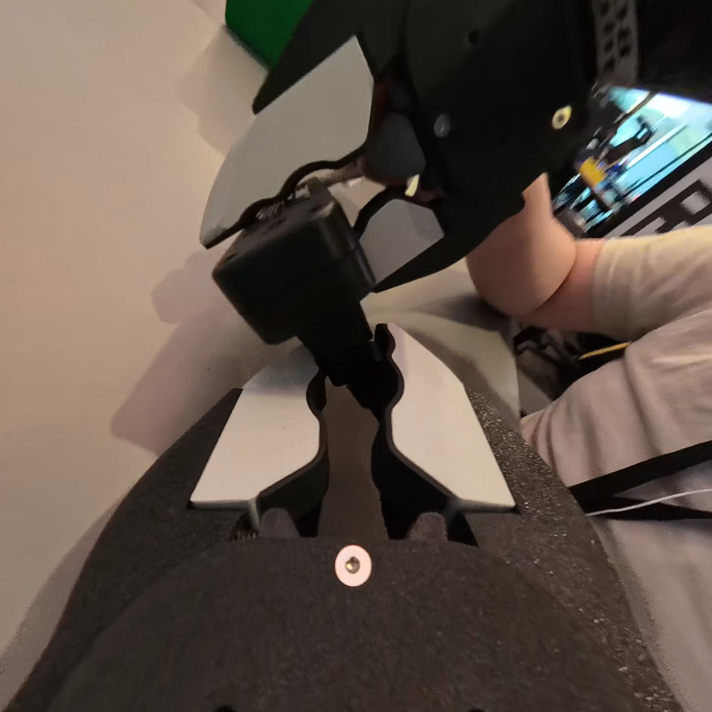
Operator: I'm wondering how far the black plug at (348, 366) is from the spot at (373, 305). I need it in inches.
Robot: 6.3 inches
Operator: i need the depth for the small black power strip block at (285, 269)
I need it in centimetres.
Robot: 7.8 centimetres
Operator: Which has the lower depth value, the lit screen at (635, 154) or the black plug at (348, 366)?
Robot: the black plug
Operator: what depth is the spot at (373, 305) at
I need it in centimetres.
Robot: 26.1 centimetres
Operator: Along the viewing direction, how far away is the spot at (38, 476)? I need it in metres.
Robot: 0.108 metres
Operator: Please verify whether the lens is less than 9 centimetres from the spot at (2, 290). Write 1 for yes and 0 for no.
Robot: 0
